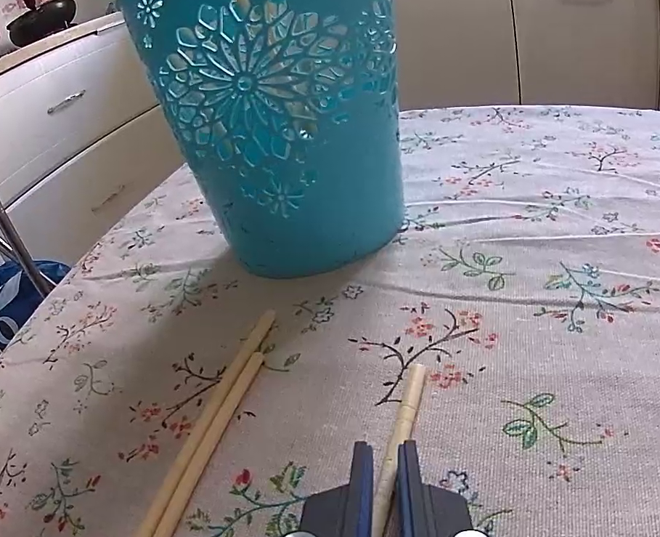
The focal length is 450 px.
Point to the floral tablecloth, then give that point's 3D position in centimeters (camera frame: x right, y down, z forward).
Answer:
(637,312), at (12.1, 1.3, 14.6)

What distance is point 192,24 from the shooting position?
150 millimetres

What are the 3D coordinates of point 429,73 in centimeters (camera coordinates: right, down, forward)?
(24.7, -53.3, 110.5)

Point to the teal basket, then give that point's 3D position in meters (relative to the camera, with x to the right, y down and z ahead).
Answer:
[276, 101], at (-0.023, -0.067, 0.170)

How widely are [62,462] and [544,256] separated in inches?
9.30

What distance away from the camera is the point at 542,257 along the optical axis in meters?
0.189

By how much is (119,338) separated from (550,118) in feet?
1.190

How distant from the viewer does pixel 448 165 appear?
297mm

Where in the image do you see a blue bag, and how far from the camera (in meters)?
(10,292), 0.588 meters

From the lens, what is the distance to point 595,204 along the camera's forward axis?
21.6 cm

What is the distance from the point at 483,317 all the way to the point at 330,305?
0.067 metres

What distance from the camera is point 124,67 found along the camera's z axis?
4.119 ft

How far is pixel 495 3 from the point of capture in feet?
2.998

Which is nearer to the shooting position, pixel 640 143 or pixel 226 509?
pixel 226 509

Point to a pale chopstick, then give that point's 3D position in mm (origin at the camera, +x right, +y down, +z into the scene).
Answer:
(409,408), at (26, 45, 139)

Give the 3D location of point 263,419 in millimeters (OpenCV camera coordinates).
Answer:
(-25, 53, 152)

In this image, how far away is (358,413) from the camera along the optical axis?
0.144 m

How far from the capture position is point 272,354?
7.09 inches

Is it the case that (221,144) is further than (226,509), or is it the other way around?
(221,144)

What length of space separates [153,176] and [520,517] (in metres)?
1.533

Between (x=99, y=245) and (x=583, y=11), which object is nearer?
(x=99, y=245)
